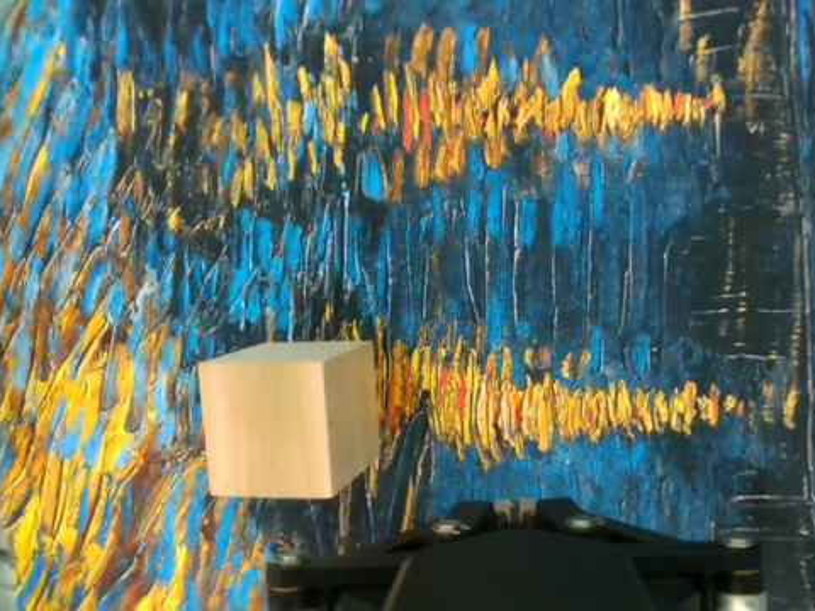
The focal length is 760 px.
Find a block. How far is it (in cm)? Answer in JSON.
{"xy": [289, 401], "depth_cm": 33.4}
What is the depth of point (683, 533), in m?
0.369
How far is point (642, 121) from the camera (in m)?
0.351
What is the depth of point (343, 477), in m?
0.349
